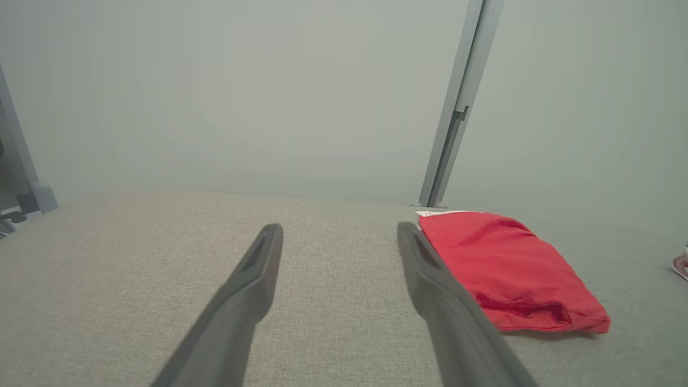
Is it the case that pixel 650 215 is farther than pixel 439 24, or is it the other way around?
pixel 650 215

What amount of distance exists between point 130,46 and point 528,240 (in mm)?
784

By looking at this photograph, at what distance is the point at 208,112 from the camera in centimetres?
65.7

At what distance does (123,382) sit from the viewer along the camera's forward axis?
0.176m

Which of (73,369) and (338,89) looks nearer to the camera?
(73,369)

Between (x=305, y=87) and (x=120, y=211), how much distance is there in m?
0.440

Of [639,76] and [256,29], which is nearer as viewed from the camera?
[256,29]

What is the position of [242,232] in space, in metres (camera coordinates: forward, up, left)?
(0.346, -0.047, 0.122)

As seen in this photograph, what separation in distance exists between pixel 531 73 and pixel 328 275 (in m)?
0.722

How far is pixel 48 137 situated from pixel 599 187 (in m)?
1.422

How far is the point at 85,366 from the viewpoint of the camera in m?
0.183

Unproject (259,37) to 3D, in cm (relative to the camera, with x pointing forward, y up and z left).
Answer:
(61.6, 32.3, 17.6)

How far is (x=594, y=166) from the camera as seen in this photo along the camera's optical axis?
0.784 meters

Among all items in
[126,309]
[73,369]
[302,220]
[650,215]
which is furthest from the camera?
[650,215]

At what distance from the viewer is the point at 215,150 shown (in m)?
0.689

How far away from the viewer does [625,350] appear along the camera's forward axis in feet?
0.782

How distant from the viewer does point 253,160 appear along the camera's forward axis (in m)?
0.707

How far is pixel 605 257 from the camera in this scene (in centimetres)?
38.5

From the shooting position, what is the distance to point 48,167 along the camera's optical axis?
667mm

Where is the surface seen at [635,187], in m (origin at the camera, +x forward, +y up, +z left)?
(0.810, 0.020, -0.855)

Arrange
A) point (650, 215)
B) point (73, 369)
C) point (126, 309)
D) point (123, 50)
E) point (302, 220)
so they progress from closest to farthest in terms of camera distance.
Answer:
point (73, 369), point (126, 309), point (302, 220), point (123, 50), point (650, 215)

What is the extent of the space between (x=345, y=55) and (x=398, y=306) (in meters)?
0.562

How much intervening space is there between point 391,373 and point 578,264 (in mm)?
316
